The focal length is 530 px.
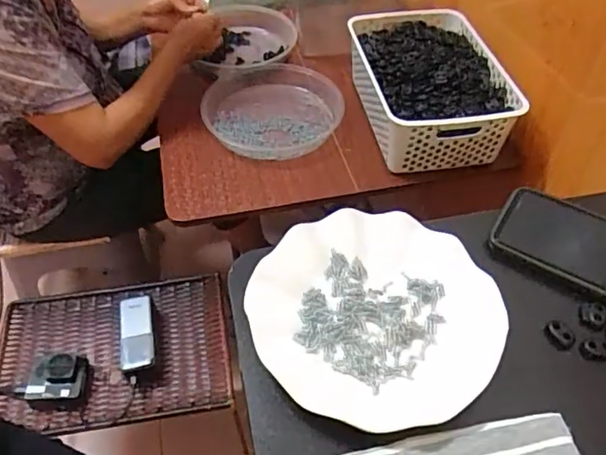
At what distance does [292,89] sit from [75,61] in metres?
0.369

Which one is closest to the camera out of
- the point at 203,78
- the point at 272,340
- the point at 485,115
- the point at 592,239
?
the point at 272,340

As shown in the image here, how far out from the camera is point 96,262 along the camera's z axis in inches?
45.13

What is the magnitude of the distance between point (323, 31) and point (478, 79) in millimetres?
512

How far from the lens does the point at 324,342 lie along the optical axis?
1.313 ft

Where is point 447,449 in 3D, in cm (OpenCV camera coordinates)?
(9.5, 14.5, 35.3)

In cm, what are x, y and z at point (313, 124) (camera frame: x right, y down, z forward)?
(1.9, -17.9, 92.3)

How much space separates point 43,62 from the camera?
0.741 m

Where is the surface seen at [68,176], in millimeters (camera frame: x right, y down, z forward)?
(-396, -87, 892)

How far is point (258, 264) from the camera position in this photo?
421mm

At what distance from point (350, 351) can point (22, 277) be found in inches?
37.59

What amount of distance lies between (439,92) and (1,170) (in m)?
0.722

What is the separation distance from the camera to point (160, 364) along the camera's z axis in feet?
2.840

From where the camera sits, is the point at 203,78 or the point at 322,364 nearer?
the point at 322,364

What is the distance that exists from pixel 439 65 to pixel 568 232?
0.352 m

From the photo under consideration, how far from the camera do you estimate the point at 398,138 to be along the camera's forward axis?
0.780 m

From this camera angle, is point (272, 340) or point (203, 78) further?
point (203, 78)

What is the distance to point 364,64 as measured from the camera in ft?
2.898

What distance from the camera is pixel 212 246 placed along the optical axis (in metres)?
1.365

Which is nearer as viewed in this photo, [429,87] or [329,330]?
[329,330]

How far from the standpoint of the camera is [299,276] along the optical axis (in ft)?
1.419

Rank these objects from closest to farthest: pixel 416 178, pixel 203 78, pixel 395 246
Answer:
pixel 395 246 → pixel 416 178 → pixel 203 78

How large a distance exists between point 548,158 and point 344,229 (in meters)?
0.490
